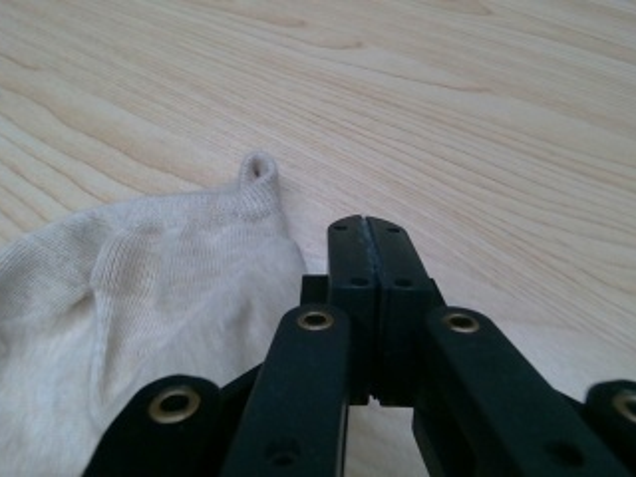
Depth of the spot at pixel [344, 74] from the viewer in mm?

200 mm

For the log: distance between the spot at pixel [344, 74] and the spot at pixel [493, 92] in mm?

69 mm

Kindly provide the distance between the spot at pixel [320, 221] and the spot at pixel [158, 340]. (Unit: mm)

71 mm

From this vantage point, how far off is the spot at pixel [452, 156] in mm?

174 mm

Need depth of the spot at pixel [189, 48] from the camera. (Unit: mm)

209 mm

Which one is deeper in the image, the spot at pixel [493, 92] or the spot at pixel [320, 221]?

the spot at pixel [493, 92]

